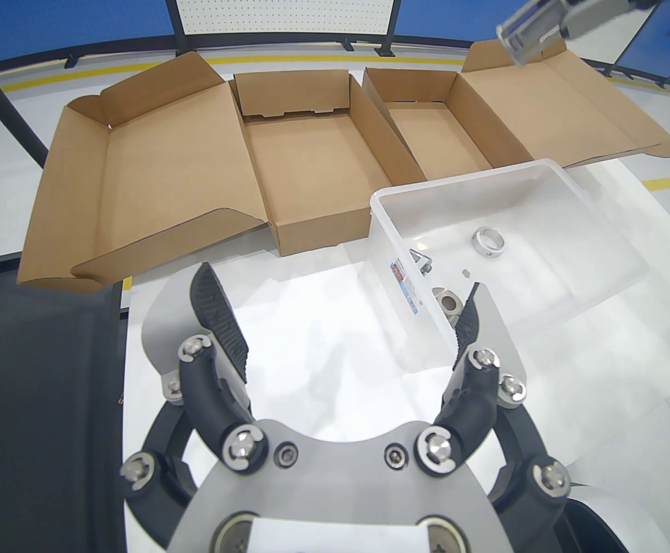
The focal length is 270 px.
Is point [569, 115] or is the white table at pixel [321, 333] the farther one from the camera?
It's point [569, 115].
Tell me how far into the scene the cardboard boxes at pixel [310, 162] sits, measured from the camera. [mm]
Estimated at 425 millimetres.
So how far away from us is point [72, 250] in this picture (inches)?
Somewhere near 10.9 inches.
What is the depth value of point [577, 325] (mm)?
Its depth is about 347 millimetres.
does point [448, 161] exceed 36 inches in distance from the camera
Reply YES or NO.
NO.
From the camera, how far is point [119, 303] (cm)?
I'd estimate 30.3 centimetres.
